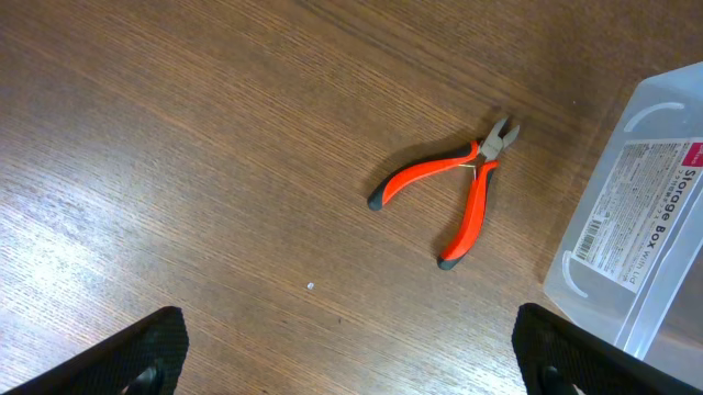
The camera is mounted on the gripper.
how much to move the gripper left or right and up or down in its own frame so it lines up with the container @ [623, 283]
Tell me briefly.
Move 14.6 cm right and 5.3 cm down.
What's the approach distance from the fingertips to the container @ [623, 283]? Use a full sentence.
The fingertips would come level with the container @ [623, 283] after a forward move of 8.0 cm.
